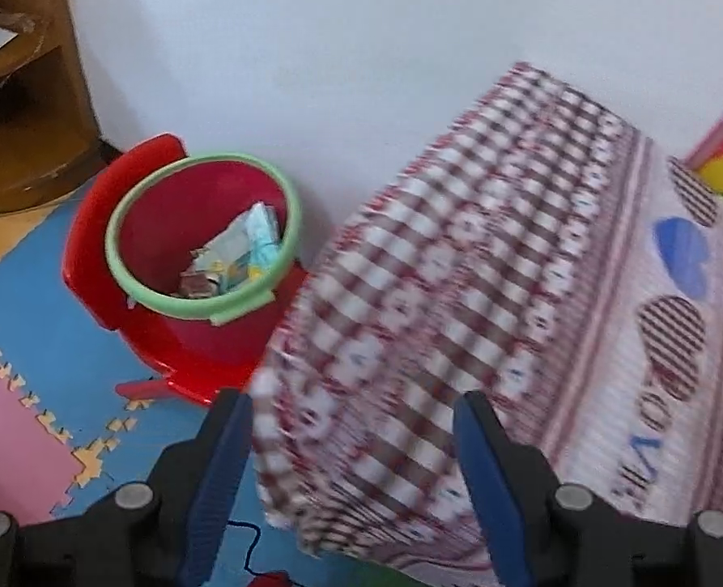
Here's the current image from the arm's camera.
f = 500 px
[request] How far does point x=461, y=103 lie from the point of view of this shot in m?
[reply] Roughly 0.514m
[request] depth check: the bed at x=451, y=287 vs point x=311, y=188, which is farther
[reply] Point x=311, y=188
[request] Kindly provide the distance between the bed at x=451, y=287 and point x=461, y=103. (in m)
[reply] Roughly 0.313m
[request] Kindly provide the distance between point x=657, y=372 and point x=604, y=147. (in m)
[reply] Roughly 0.204m
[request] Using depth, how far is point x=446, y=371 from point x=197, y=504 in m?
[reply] Roughly 0.198m
